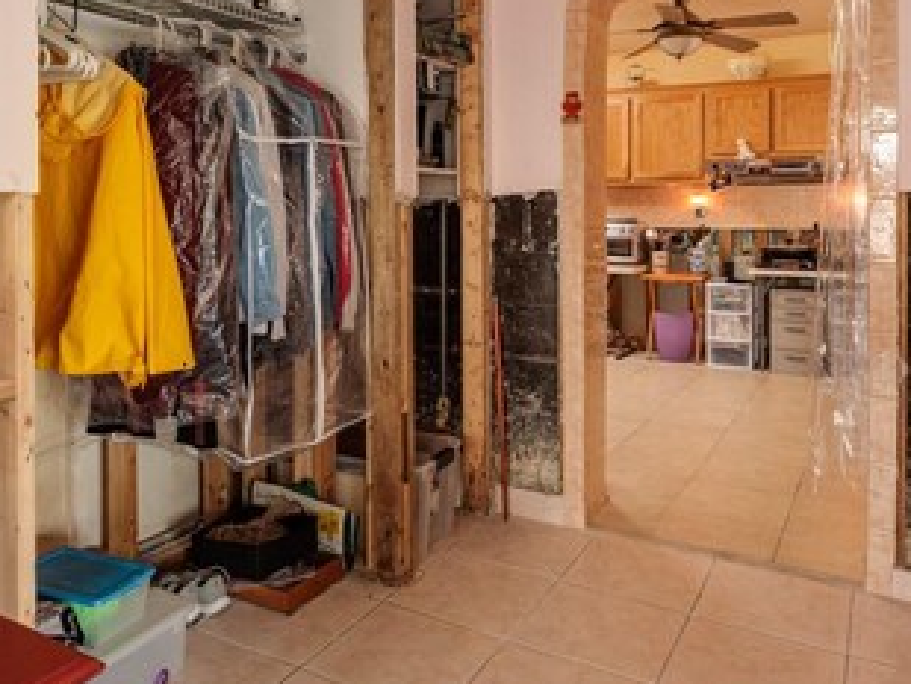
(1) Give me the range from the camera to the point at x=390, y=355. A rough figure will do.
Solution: 245 cm.
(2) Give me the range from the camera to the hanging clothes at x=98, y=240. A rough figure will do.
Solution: 184 cm.
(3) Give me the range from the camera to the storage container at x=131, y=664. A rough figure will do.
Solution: 191 cm.
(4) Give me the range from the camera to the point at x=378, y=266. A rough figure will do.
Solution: 243 cm.
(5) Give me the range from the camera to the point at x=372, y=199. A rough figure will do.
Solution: 244 cm.
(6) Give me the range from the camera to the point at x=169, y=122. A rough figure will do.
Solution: 202 cm.
